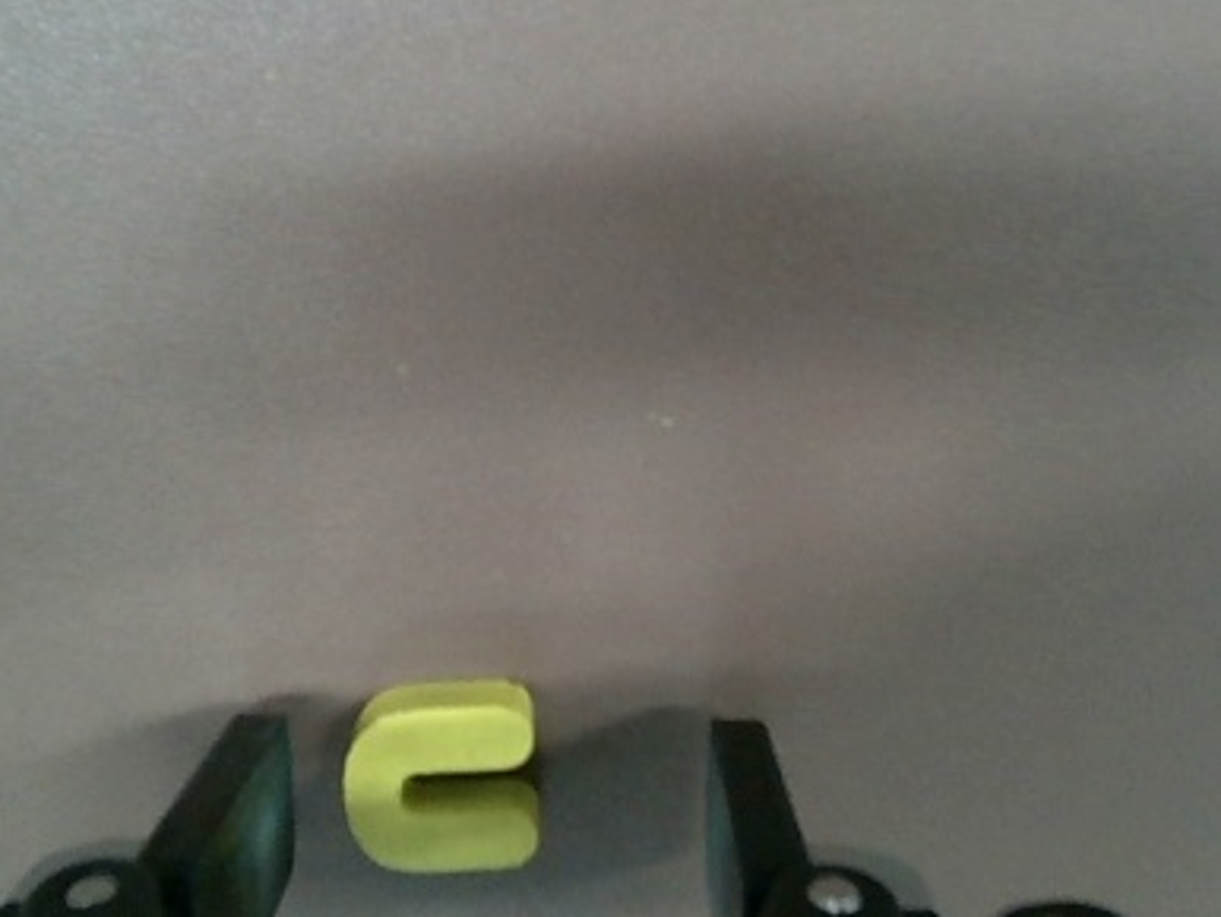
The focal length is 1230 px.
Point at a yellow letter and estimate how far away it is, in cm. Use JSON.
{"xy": [422, 811], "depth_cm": 15.3}
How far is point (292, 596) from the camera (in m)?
0.15
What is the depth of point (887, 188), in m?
0.15
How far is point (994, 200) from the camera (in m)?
0.15
